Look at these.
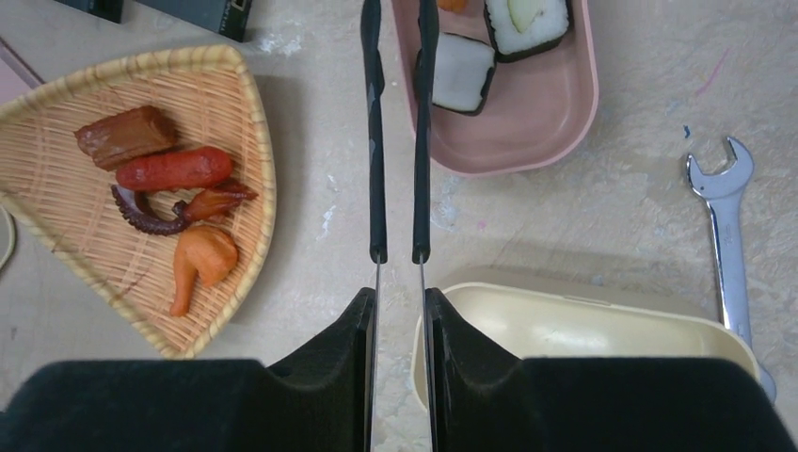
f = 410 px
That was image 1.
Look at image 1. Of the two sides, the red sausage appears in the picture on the left.
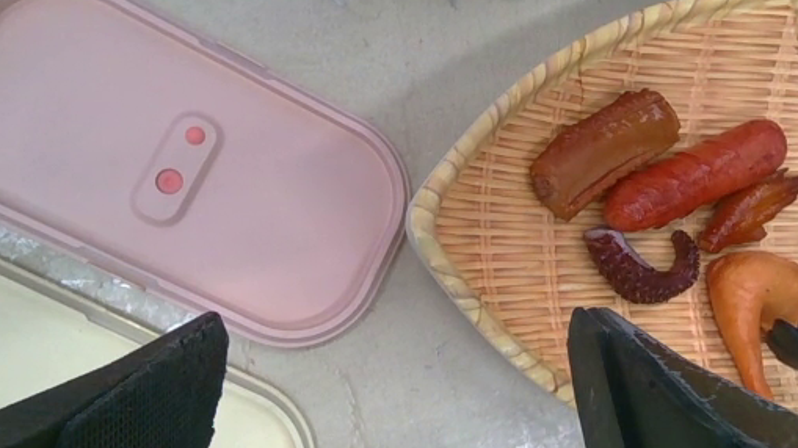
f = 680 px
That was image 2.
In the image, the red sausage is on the right.
